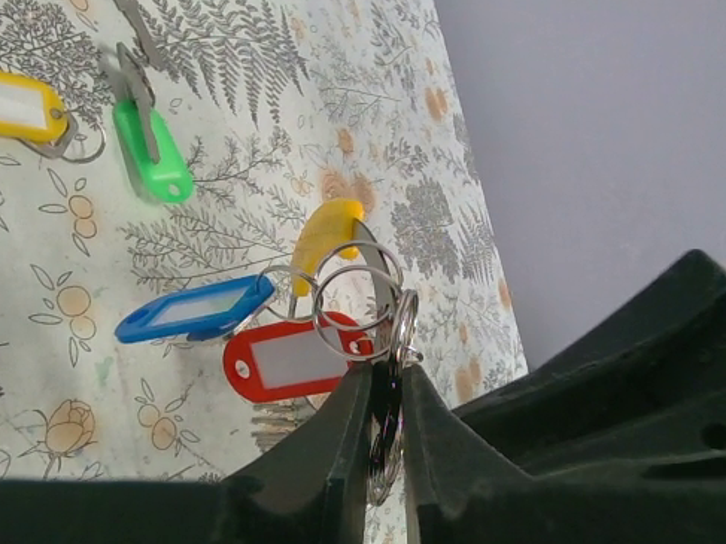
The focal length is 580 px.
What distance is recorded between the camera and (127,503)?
1.32 inches

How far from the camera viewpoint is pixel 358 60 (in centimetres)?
47.7

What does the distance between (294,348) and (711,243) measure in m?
0.662

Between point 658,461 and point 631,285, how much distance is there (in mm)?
608

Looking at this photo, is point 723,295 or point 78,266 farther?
point 78,266

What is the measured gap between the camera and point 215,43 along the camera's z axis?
1.041ft

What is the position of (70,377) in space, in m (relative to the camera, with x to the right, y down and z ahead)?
(-0.099, 0.036, 0.199)

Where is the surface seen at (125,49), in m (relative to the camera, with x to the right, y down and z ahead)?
(-0.098, -0.092, 0.251)

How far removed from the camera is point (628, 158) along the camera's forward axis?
693mm

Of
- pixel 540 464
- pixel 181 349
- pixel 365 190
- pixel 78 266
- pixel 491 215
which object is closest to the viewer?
pixel 540 464

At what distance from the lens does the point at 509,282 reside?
769mm

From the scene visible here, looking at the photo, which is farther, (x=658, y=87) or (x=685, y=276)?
(x=658, y=87)

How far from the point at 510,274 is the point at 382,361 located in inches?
25.89

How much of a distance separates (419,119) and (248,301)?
1.498ft

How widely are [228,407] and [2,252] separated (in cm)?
11.0

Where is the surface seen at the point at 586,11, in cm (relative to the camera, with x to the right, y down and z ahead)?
(27.2, -31.6, 70.1)

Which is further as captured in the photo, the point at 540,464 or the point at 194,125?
the point at 194,125

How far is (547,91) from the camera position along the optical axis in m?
0.728

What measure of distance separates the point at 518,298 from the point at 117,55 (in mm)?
619

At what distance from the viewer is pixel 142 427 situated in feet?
0.717

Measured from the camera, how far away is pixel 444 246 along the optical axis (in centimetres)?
55.3

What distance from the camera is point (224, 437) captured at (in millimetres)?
252

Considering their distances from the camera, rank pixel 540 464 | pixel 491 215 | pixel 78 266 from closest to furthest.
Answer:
1. pixel 540 464
2. pixel 78 266
3. pixel 491 215
